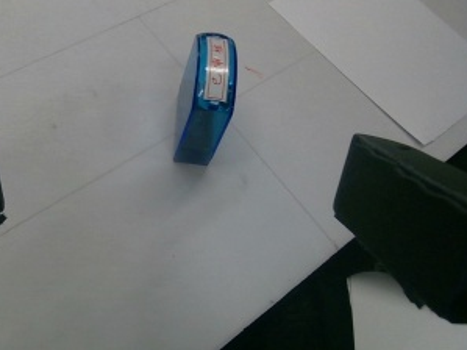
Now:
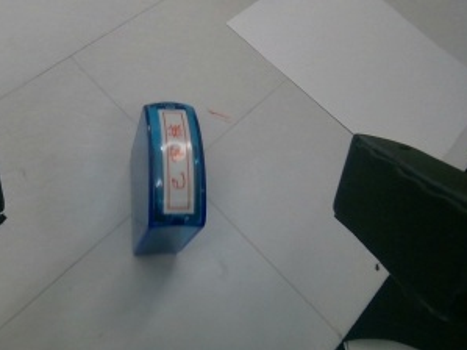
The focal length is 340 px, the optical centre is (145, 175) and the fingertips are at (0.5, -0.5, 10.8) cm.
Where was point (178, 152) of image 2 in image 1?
[219, 61]
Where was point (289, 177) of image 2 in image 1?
[308, 124]
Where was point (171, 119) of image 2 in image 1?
[215, 42]
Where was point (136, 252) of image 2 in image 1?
[175, 157]
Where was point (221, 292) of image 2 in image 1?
[239, 199]
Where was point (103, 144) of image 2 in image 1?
[158, 81]
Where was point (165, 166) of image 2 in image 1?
[208, 69]
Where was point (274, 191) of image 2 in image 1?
[293, 133]
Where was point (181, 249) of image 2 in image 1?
[211, 157]
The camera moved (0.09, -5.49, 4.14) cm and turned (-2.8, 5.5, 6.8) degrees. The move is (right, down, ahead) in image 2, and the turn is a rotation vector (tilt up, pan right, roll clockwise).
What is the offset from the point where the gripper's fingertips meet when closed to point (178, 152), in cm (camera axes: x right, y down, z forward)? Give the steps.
In image 1: (219, 61)
Lens distortion: small
Corrected for the turn = (219, 61) rotated by (2.8, -5.5, -6.8) degrees = (172, 38)
Parallax in y = 38 − 152 = -114 px
Pixels from centre = 38 − 175 = -137 px
Depth = (focal length × move down − pixels from centre × move ahead) ÷ parallax = (340 × (-5.49) − (-137) × 4.14) ÷ (-114) = (-1866.6 − (-567.18)) ÷ (-114) = -1299.42 ÷ (-114) = 11.4 cm
Right of the camera = (x − centre x) × depth ÷ focal length = (178 − 145) × 11.4 ÷ 340 = 1.1 cm
Down from the camera = (y − centre y) × depth ÷ focal length = (152 − 175) × 11.4 ÷ 340 = -0.8 cm
Offset = (right, down, depth) − fingertips = (1.1, -0.8, 11.4) − (0.5, -0.5, 10.8) = (0.6, -0.3, 0.6) cm
Between the fingers? maybe
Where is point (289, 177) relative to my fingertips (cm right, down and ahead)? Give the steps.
In image 1: (308, 124)
Lens distortion: small
Corrected for the turn = (308, 124) rotated by (2.8, -5.5, -6.8) degrees = (263, 93)
Parallax in y = 93 − 177 = -84 px
Pixels from centre = 93 − 175 = -82 px
Depth = (focal length × move down − pixels from centre × move ahead) ÷ parallax = (340 × (-5.49) − (-82) × 4.14) ÷ (-84) = (-1866.6 − (-339.48)) ÷ (-84) = -1527.12 ÷ (-84) = 18.2 cm
Right of the camera = (x − centre x) × depth ÷ focal length = (289 − 145) × 18.2 ÷ 340 = 7.7 cm
Down from the camera = (y − centre y) × depth ÷ focal length = (177 − 175) × 18.2 ÷ 340 = 0.1 cm
Offset = (right, down, depth) − fingertips = (7.7, 0.1, 18.2) − (0.5, -0.5, 10.8) = (7.2, 0.6, 7.4) cm
Between the fingers? no
